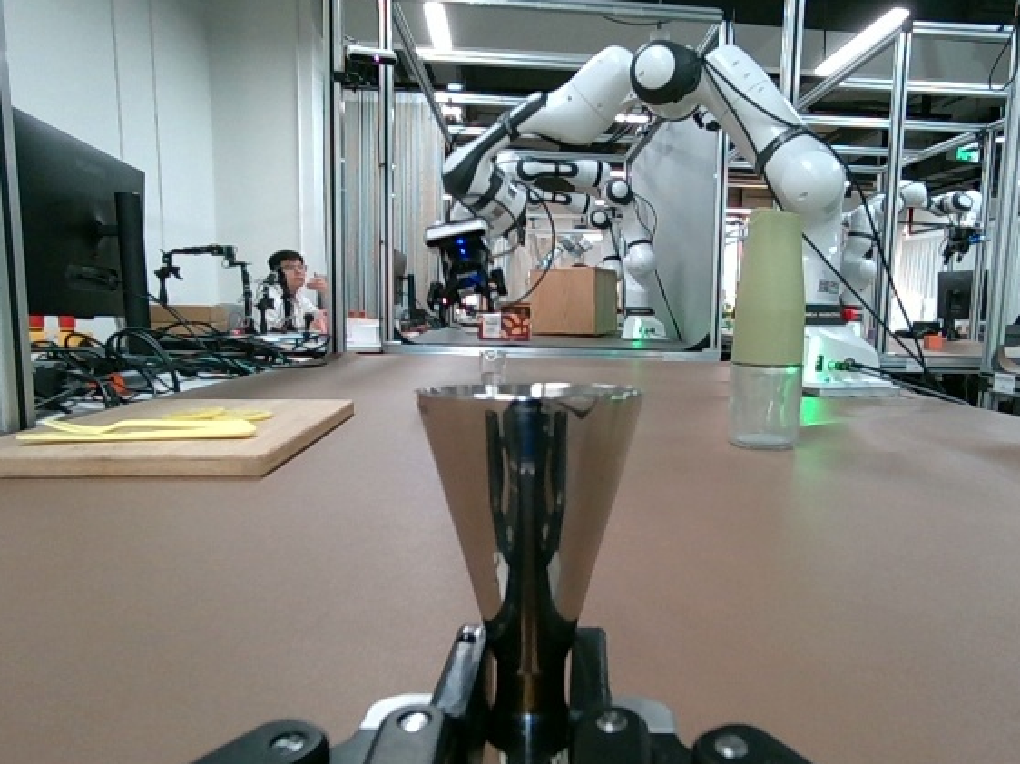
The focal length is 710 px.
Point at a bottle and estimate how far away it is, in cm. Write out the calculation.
Location: (772, 294)
Endpoints: (736, 327), (803, 330)
Apparent size = √((803 - 736)² + (330 - 327)²) = 67 px
Real size ≈ 6.5 cm
Distance = focal length × real size / apparent size = 710 × 6.5 / 67 = 68.9 cm
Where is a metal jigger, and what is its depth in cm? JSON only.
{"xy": [529, 454], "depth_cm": 11.4}
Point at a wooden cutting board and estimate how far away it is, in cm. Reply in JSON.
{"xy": [274, 430], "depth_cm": 63.5}
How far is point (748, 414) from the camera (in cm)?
70.6
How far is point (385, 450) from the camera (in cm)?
64.7
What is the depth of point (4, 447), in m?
0.555
